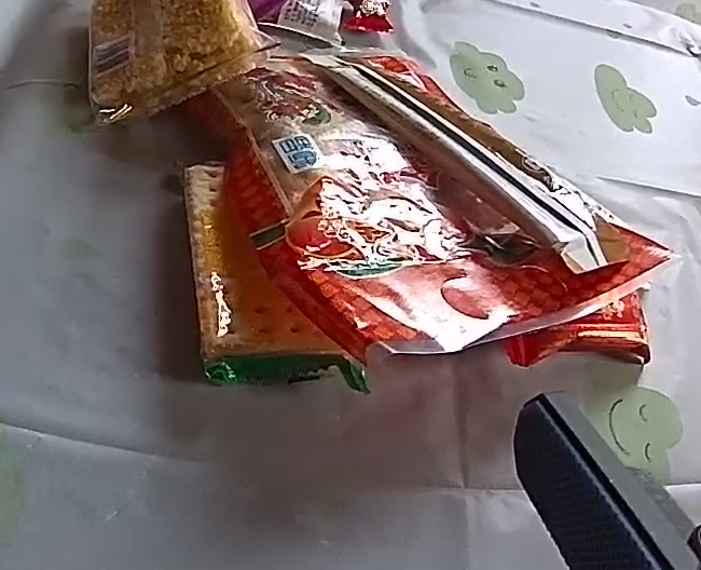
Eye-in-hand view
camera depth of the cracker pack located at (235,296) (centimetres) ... 20.6
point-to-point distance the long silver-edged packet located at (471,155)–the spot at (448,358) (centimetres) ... 7.4
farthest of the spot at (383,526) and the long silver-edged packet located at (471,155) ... long silver-edged packet located at (471,155)
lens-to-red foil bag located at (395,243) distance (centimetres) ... 21.0
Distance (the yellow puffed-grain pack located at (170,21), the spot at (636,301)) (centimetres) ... 22.9
